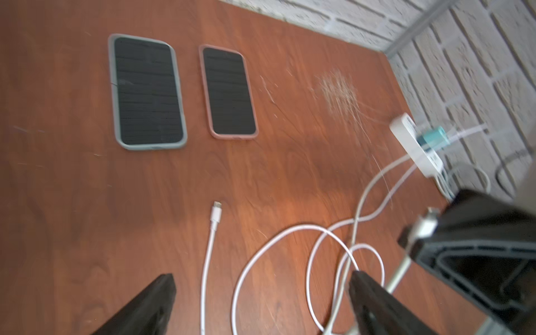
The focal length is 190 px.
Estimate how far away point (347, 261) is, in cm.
29.4
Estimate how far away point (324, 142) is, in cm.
36.0
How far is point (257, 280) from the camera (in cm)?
23.7
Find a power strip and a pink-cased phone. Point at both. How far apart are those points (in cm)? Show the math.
Power strip: pixel (427, 159), depth ≈ 46.7 cm
Pink-cased phone: pixel (224, 136), depth ≈ 27.2 cm
Difference across the image ≈ 46.5 cm
Depth difference = 46.7 - 27.2 = 19.5 cm
Straight-line distance = √(difference across the image² + depth difference²) = √(46.5² + 19.5²) = 50.4 cm
